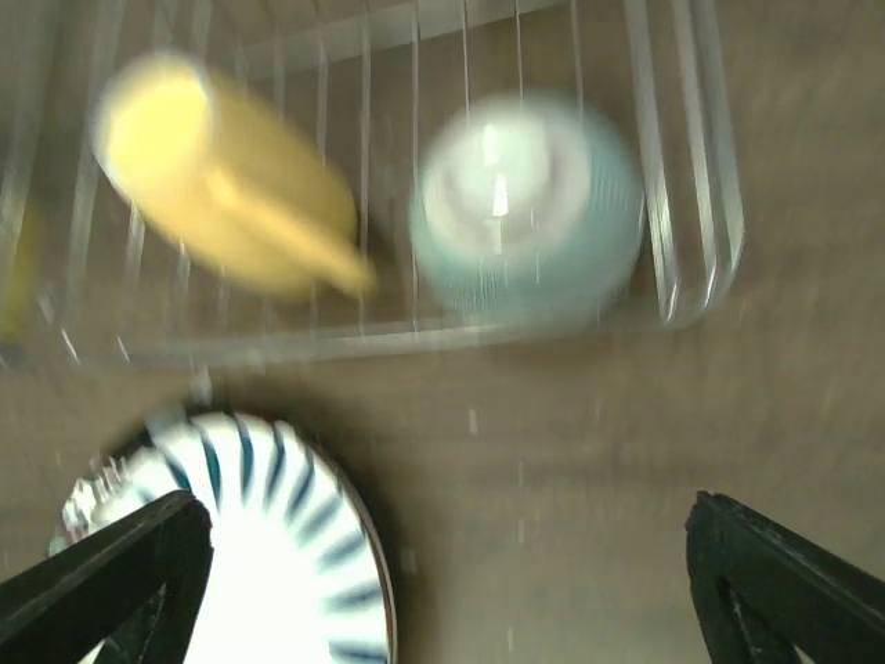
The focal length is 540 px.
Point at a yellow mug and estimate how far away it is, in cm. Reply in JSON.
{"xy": [226, 179], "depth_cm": 21.4}
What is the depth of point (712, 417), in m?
0.246
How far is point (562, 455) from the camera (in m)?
0.263
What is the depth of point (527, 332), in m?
0.280
